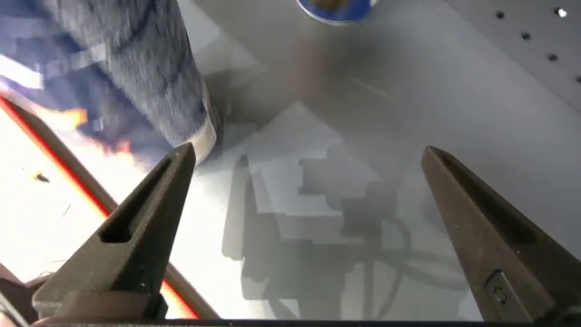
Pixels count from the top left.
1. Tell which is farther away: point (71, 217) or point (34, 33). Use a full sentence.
Measured from the camera, the farther of point (71, 217) and point (34, 33) is point (71, 217).
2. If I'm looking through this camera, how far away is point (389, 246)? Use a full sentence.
From the look of it, point (389, 246) is 207 mm from the camera.
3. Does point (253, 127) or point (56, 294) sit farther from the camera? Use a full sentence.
Of point (253, 127) and point (56, 294), the one sitting further away is point (253, 127).
